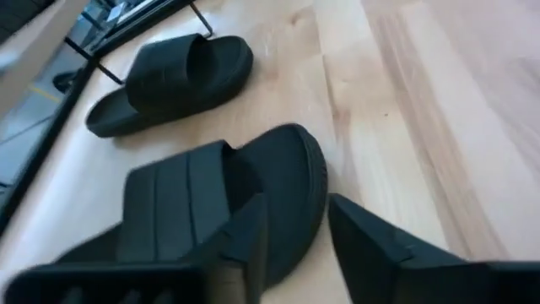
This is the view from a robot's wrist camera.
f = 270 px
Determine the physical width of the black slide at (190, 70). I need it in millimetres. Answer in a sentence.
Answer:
To grasp the black slide at (190, 70), the gripper must open about 95 mm.
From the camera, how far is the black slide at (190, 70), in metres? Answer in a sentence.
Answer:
From the viewpoint of this photo, the black slide at (190, 70) is 0.295 m away.
